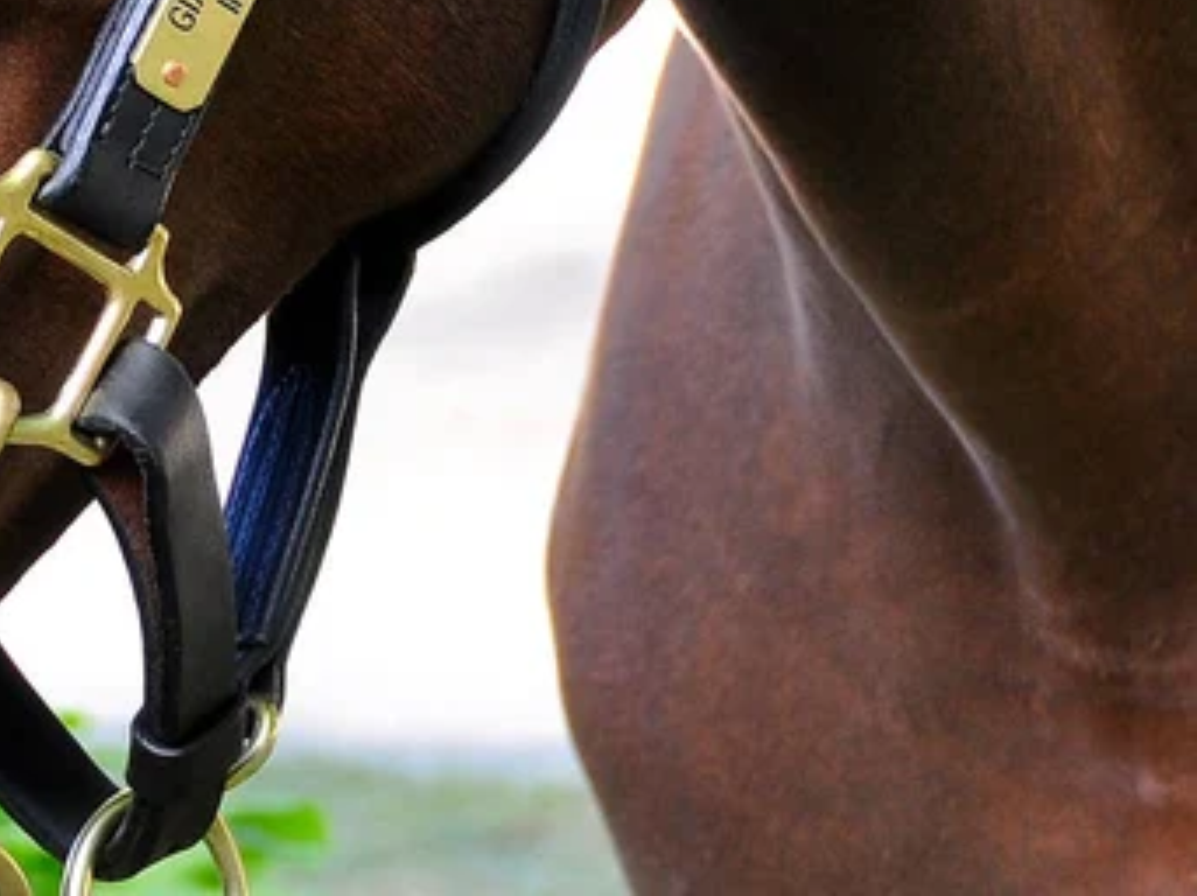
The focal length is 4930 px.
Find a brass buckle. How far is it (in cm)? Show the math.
Pixel: (78, 257)
Edge pixels: (33, 442), (54, 155)
Apparent size = √((54 − 33)² + (442 − 155)²) = 288 px
Physical size ≈ 6.5 cm
Depth = focal length × physical size / apparent size = 4930 × 6.5 / 288 = 111.3 cm
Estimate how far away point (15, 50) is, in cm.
110.8
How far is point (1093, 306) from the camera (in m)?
1.382
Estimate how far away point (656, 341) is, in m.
1.633
